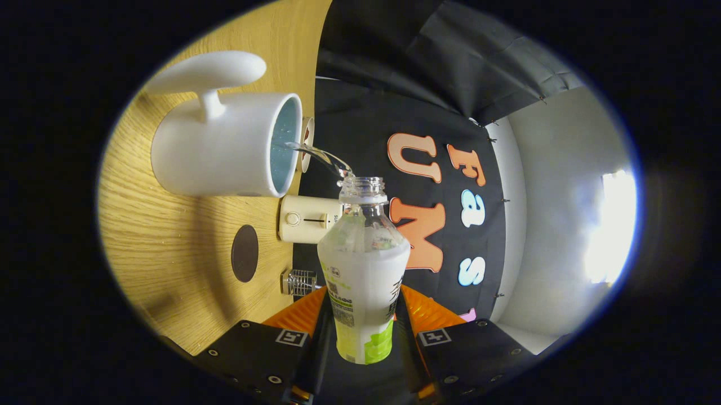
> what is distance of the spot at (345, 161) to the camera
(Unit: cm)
76.0 centimetres
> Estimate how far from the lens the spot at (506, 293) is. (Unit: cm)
151.7 centimetres
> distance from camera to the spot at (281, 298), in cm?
39.6 centimetres
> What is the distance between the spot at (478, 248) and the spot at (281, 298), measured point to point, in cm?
101.7 centimetres
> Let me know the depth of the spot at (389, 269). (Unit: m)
0.094 metres
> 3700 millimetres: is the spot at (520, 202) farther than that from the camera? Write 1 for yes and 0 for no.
0
